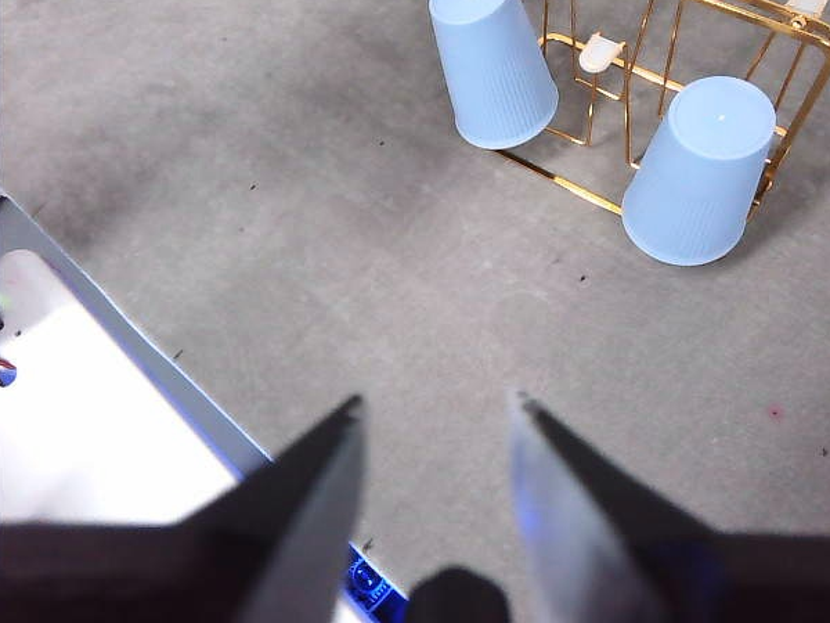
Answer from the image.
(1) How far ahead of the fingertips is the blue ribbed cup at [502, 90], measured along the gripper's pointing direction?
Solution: Approx. 346 mm
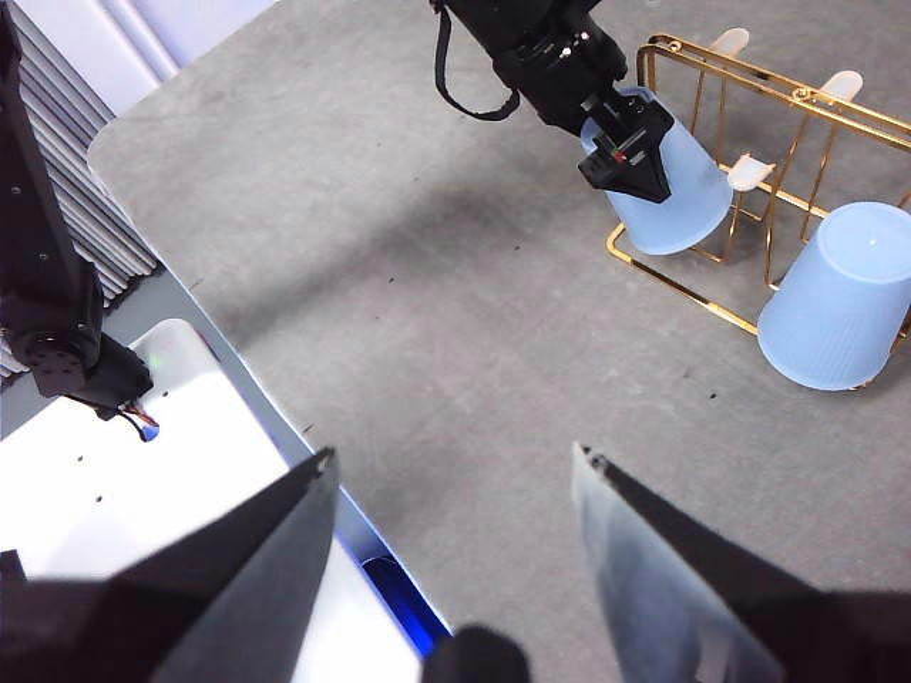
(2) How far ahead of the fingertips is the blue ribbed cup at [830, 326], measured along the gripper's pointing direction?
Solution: Approx. 252 mm
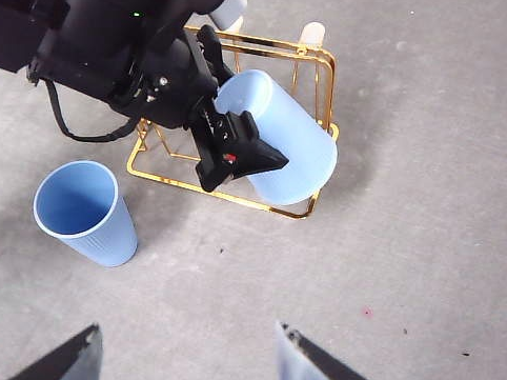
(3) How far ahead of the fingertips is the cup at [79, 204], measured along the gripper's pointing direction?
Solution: Approx. 380 mm
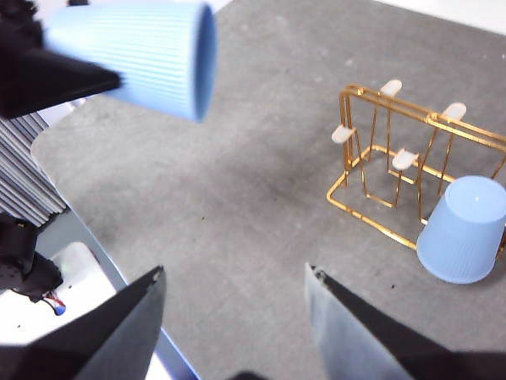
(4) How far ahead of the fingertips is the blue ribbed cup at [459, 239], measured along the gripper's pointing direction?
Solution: Approx. 237 mm
